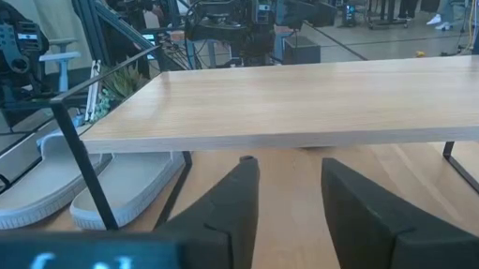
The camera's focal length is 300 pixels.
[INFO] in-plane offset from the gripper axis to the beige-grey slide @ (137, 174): 18.6 centimeters to the left and 15.0 centimeters down.
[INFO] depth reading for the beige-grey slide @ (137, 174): 42.2 centimeters.
